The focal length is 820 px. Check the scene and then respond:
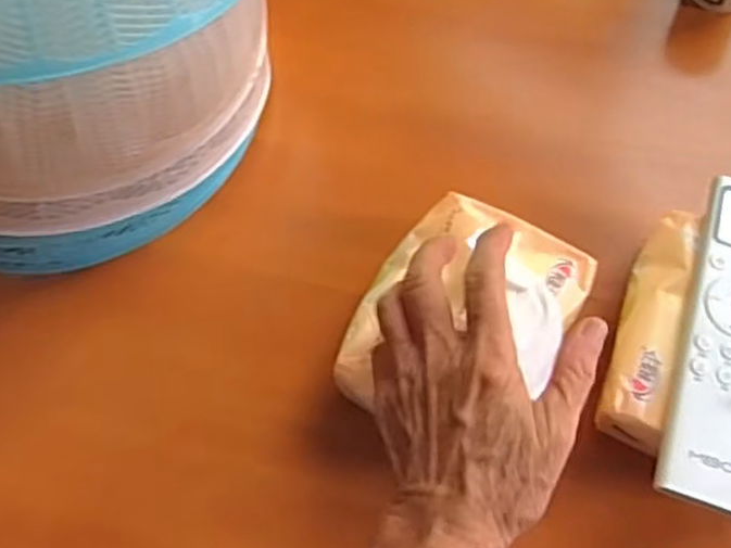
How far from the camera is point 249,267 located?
0.525m

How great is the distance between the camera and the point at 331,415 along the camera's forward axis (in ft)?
1.550

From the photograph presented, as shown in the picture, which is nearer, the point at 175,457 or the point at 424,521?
the point at 424,521

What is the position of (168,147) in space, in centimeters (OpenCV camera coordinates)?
(-10.5, -7.1, 45.7)

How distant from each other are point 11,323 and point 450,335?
28.2 cm

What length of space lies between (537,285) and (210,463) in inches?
7.84

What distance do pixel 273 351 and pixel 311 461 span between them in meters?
0.068

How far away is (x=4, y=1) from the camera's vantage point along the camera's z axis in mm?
350

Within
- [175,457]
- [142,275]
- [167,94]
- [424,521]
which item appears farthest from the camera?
[142,275]

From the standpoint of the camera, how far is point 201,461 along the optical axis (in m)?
0.468

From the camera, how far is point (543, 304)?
0.418 metres

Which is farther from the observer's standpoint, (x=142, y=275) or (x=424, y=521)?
(x=142, y=275)

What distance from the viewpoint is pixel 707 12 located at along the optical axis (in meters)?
0.546

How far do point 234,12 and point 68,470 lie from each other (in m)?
0.257

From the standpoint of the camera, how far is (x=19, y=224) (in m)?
0.473

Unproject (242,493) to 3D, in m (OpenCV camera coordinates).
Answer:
(-0.062, 0.112, 0.460)

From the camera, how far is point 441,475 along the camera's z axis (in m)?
0.354

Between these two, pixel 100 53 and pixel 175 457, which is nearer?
pixel 100 53

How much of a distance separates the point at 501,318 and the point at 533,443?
0.054m

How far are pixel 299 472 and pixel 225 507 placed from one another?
0.133 ft

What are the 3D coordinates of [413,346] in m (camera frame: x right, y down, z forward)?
(0.023, 0.031, 0.378)

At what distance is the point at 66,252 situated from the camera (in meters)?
0.507

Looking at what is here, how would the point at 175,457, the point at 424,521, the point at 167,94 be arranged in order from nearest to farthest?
the point at 424,521 → the point at 167,94 → the point at 175,457
